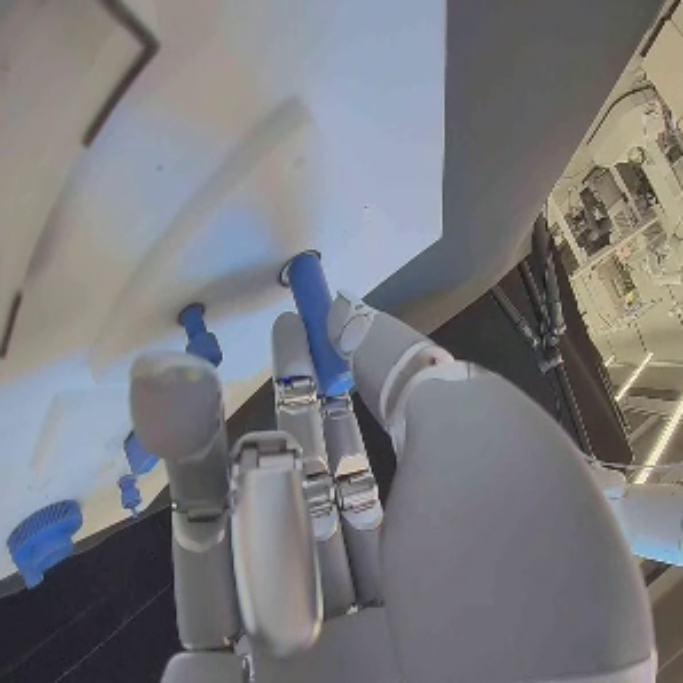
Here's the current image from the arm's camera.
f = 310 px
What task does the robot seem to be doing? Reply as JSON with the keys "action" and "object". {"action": "gripping or handling a part at a hole in a pale panel", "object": "blue cylinder"}
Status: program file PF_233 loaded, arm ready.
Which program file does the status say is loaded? PF_233
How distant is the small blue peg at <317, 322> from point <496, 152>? approximately 13.2cm
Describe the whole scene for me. A grey robotic hand holds a blue cylinder at a hole in a pale, shiny surface. Several other blue parts of different shapes are nearby on the left. Behind it on the right is a cluttered room with equipment and bright strips of light.
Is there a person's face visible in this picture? No, there is no face in view.
